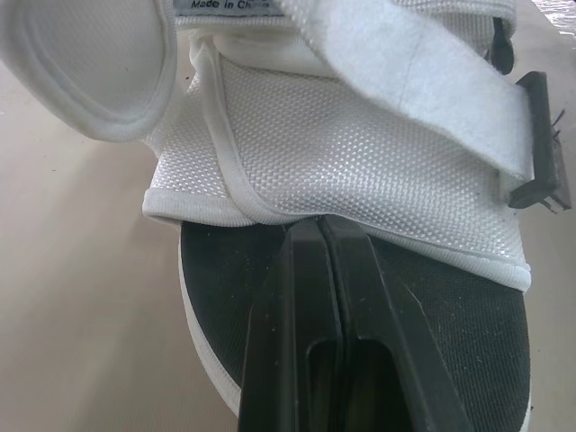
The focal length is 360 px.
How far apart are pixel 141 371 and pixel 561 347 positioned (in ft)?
0.42

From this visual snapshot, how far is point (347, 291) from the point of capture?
0.199ft

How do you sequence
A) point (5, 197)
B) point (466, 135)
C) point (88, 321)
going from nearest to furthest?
point (466, 135)
point (88, 321)
point (5, 197)

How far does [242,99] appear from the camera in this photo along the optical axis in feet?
0.35

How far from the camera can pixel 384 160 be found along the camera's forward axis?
100 millimetres

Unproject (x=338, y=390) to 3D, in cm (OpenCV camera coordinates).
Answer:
(0.8, 2.9, 5.8)

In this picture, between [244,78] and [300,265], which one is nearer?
[300,265]

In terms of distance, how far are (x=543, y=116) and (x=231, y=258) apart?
0.311 feet

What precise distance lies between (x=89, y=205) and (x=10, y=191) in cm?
4.2

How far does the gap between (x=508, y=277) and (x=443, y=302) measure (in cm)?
1.9

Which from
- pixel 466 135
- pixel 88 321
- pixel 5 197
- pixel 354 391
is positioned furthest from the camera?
pixel 5 197

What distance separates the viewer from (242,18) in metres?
0.09

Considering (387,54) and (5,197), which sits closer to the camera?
(387,54)

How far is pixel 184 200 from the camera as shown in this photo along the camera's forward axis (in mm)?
100

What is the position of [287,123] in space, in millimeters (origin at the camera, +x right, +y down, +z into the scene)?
(-1, -27, 105)

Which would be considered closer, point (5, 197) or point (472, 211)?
point (472, 211)

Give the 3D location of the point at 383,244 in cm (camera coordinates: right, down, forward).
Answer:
(2.6, 0.8, 9.7)

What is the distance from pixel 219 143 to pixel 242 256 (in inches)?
1.33

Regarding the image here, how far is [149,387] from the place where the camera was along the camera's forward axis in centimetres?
10.4

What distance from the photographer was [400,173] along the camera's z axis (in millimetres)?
99

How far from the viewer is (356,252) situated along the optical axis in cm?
6.8

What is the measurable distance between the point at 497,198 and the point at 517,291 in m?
0.03

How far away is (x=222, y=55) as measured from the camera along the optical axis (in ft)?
0.35
